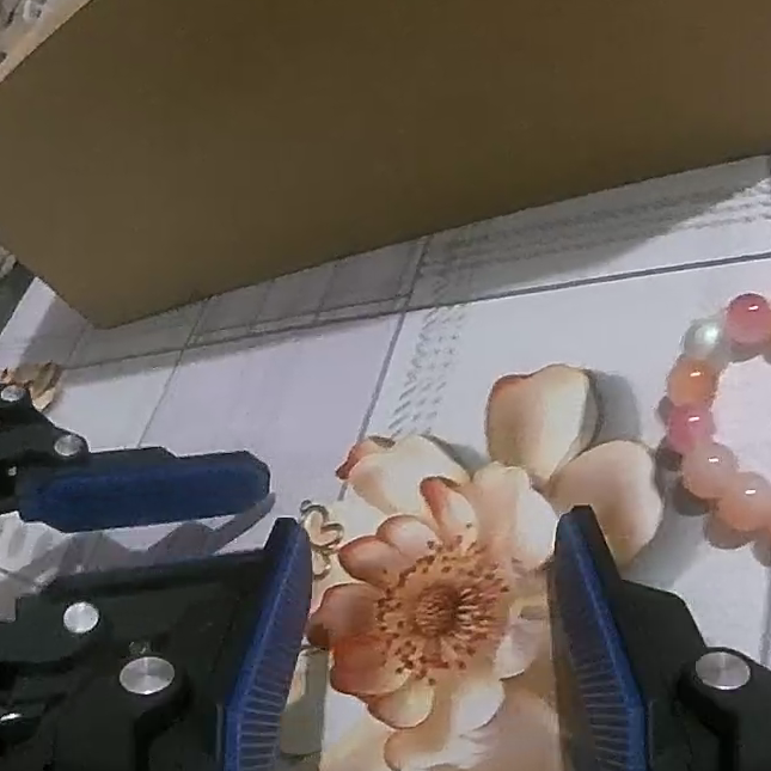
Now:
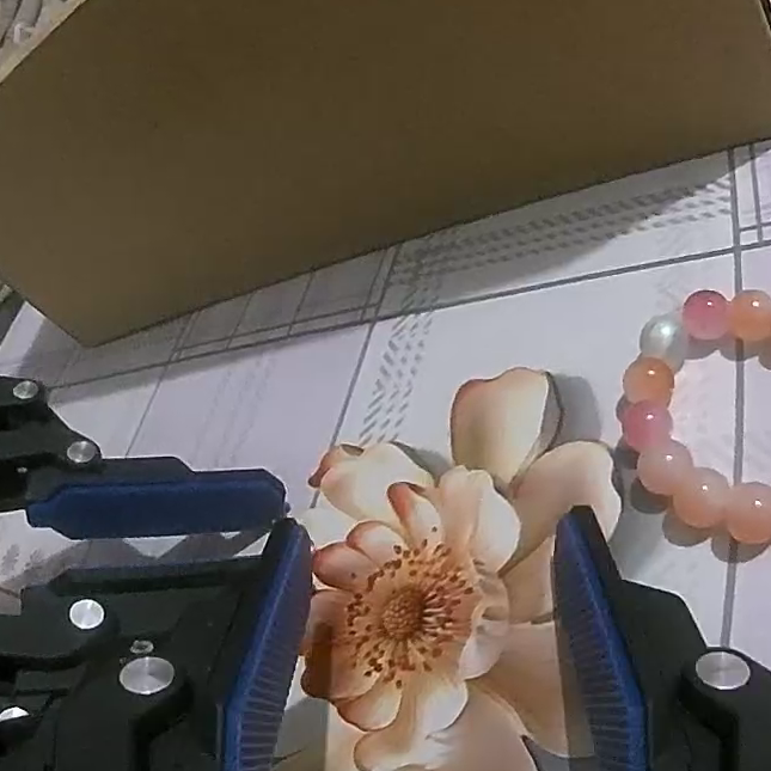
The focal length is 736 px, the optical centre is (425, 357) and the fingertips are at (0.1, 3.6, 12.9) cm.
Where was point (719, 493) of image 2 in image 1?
[763, 497]
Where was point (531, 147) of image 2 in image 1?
[572, 143]
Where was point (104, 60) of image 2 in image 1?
[119, 44]
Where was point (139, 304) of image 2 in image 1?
[153, 286]
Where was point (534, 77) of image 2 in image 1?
[582, 73]
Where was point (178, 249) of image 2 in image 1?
[202, 234]
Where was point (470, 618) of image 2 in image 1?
[506, 616]
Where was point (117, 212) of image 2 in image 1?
[141, 196]
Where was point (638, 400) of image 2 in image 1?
[682, 402]
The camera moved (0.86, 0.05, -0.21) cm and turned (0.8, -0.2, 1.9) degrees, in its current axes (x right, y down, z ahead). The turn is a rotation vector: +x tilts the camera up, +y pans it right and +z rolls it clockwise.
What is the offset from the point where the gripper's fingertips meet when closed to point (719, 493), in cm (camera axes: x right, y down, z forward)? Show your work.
Same point in image 1: (763, 497)
Lens distortion: too large to triangulate
Estimated depth ≈ 11.1 cm
Right of the camera ≈ 4.7 cm
Down from the camera ≈ 2.2 cm
From the fingertips = (right, down, depth) - fingertips = (4.7, 2.2, 11.1) - (0.1, 3.6, 12.9) = (4.6, -1.4, -1.8) cm
Would the fingertips close on that exact spot? no
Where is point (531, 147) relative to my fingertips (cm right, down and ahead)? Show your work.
Same point in image 1: (572, 143)
Lens distortion: small
With the camera's turn undone = (572, 143) rotated by (-0.8, 0.2, -1.9) degrees = (567, 149)
Shift in x = 567 - 531 = 36 px
Pixels from centre = 567 - 425 = 142 px
Depth = (focal length · move right - pixels from centre · move ahead) / shift = (736 · 0.86 - 142 · (-0.21)) / 36 = (632.96 - (-29.82)) / 36 = 662.78 / 36 = 18.4 cm
Right of the camera ≈ 2.7 cm
Down from the camera ≈ -5.4 cm
From the fingertips = (right, down, depth) - fingertips = (2.7, -5.4, 18.4) - (0.1, 3.6, 12.9) = (2.6, -9.0, 5.5) cm
Would the fingertips close on that exact spot? no
